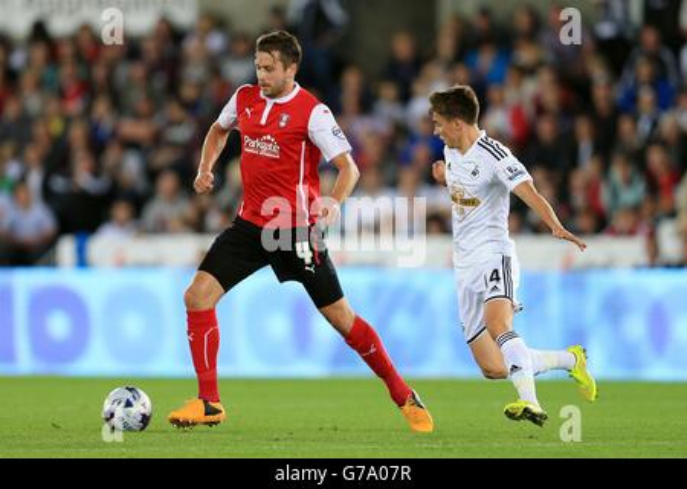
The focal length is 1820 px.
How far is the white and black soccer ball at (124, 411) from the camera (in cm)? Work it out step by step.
Edge pixels: (102, 408), (152, 408)
Actual size ≈ 29.3 cm
Apparent size = 152 − 102 = 50 px
Distance from the camera = focal length × actual size / apparent size = 1820 × 29.3 / 50 = 1066.5 cm
